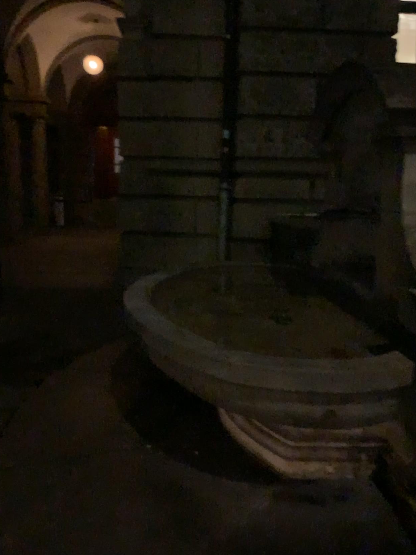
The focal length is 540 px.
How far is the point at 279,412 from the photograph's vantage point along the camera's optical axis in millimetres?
2246

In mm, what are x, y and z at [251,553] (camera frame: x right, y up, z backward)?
(178, -1122, -2220)

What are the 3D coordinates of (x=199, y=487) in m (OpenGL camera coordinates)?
(-0.04, -1.03, -2.66)

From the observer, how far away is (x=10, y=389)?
3835mm

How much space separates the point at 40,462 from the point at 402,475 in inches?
72.6

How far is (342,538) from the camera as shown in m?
2.31

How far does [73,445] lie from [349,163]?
8.43 feet

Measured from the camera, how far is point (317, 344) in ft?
13.8

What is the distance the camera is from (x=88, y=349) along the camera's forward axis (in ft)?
15.7

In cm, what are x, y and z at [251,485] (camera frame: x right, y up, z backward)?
(22, -103, -269)

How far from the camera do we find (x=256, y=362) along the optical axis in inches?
84.3

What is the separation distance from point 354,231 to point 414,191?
2.94ft

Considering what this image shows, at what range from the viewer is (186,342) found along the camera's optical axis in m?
2.40

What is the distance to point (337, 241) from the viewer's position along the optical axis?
401 cm

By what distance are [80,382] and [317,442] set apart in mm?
1896

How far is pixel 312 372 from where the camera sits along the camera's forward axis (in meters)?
2.06
